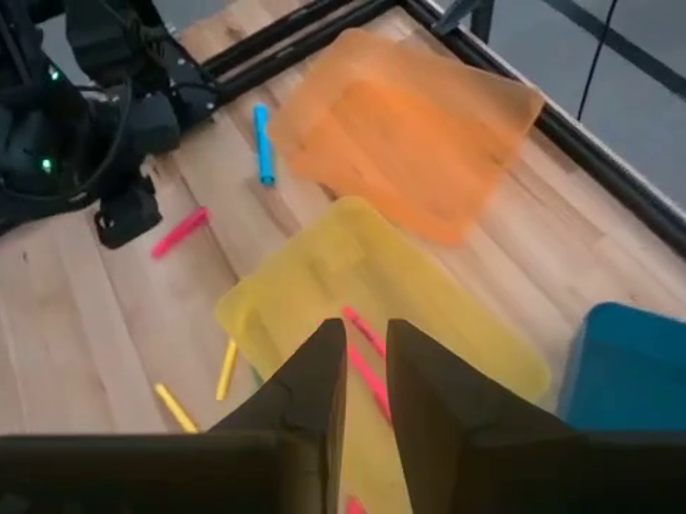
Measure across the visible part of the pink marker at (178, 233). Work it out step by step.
Real size ≈ 8.6 cm
Edges: (151, 255), (207, 211)
Size in pixels = √((207 - 151)² + (255 - 211)²) = 71 px
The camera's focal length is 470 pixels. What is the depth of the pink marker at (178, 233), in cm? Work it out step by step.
Distance = focal length × real size / size in pixels = 470 × 8.6 / 71 = 56.9 cm
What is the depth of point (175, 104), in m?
0.615
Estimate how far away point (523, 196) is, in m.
0.512
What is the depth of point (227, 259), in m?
0.542
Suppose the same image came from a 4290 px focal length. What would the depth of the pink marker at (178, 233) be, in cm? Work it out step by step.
Distance = focal length × real size / size in pixels = 4290 × 8.6 / 71 = 519.6 cm
